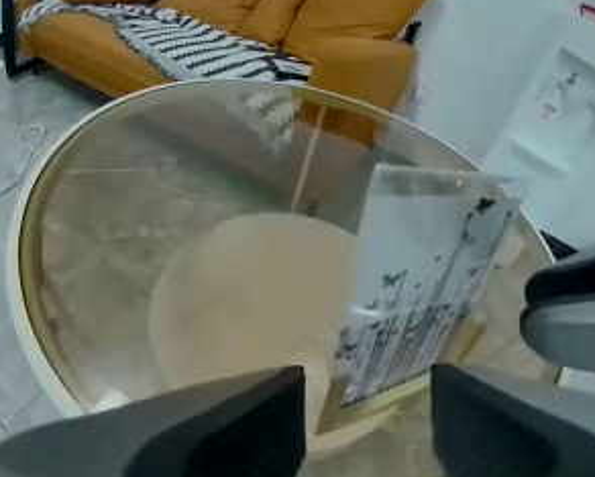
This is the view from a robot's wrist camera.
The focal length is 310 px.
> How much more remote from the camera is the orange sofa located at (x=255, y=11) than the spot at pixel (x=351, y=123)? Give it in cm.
34.9 centimeters.
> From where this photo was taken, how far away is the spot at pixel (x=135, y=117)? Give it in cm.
36.6 centimeters.
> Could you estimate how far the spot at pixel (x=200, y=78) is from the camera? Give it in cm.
66.6 centimeters.
